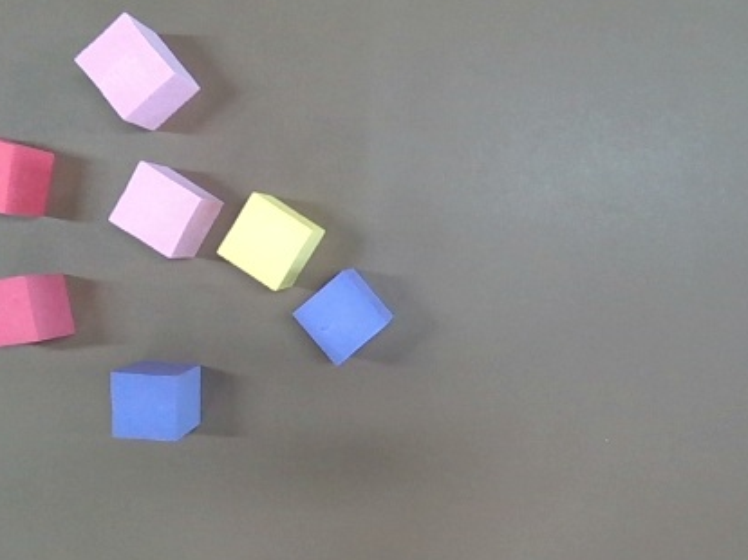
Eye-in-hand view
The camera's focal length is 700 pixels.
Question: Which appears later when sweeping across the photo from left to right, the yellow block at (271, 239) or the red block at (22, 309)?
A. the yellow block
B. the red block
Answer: A

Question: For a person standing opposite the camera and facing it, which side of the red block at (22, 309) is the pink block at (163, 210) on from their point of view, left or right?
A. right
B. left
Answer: B

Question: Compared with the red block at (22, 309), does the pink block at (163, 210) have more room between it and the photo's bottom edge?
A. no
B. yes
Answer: B

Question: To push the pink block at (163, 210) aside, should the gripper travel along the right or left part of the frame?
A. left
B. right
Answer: A

